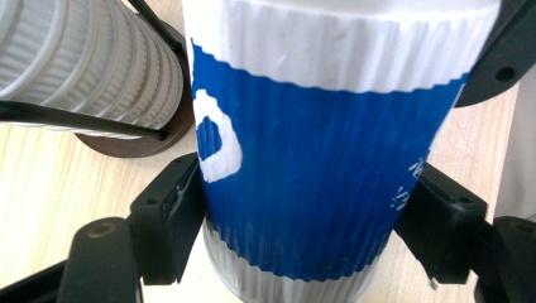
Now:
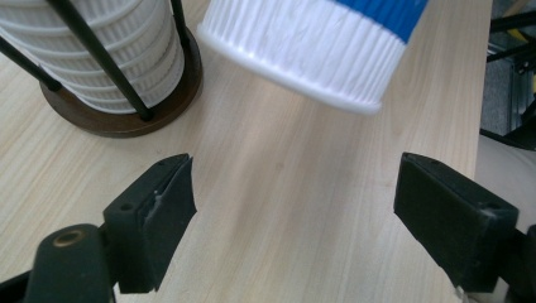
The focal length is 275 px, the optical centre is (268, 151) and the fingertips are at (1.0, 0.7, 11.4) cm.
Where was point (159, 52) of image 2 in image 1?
[153, 85]
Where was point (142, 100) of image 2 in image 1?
[152, 125]
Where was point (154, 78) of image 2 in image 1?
[158, 106]
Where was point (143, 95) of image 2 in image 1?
[152, 122]
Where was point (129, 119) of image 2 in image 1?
[147, 141]
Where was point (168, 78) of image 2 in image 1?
[170, 99]
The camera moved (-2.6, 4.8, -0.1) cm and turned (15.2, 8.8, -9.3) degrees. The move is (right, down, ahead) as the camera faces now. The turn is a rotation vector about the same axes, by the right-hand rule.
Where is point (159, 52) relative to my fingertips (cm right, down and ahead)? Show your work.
In image 1: (153, 85)
Lens distortion: small
With the camera's turn undone = (153, 85) rotated by (-15.2, -8.8, 9.3) degrees = (112, 135)
Shift in y = 135 − 52 = 83 px
Pixels from centre = 135 − 151 = -16 px
Depth = (focal length × move down − pixels from centre × move ahead) ÷ shift = (275 × 4.8 − (-16) × (-0.1)) ÷ 83 = (1320 − 1.6) ÷ 83 = 1318.4 ÷ 83 = 15.9 cm
Right of the camera = (x − centre x) × depth ÷ focal length = (159 − 268) × 15.9 ÷ 275 = -6.3 cm
Down from the camera = (y − centre y) × depth ÷ focal length = (52 − 151) × 15.9 ÷ 275 = -5.7 cm
Offset = (right, down, depth) − fingertips = (-6.3, -5.7, 15.9) − (1.0, 0.7, 11.4) = (-7.3, -6.4, 4.5) cm
Would the fingertips close on that exact spot? no
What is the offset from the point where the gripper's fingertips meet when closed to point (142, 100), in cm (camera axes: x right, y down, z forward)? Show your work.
In image 1: (152, 125)
Lens distortion: small
With the camera's turn undone = (152, 125) rotated by (-15.2, -8.8, 9.3) degrees = (98, 175)
Shift in y = 175 − 100 = 75 px
Pixels from centre = 175 − 151 = 24 px
Depth = (focal length × move down − pixels from centre × move ahead) ÷ shift = (275 × 4.8 − 24 × (-0.1)) ÷ 75 = (1320 − (-2.4)) ÷ 75 = 1322.4 ÷ 75 = 17.6 cm
Right of the camera = (x − centre x) × depth ÷ focal length = (142 − 268) × 17.6 ÷ 275 = -8.1 cm
Down from the camera = (y − centre y) × depth ÷ focal length = (100 − 151) × 17.6 ÷ 275 = -3.3 cm
Offset = (right, down, depth) − fingertips = (-8.1, -3.3, 17.6) − (1.0, 0.7, 11.4) = (-9.1, -4.0, 6.2) cm
Would the fingertips close on that exact spot? no
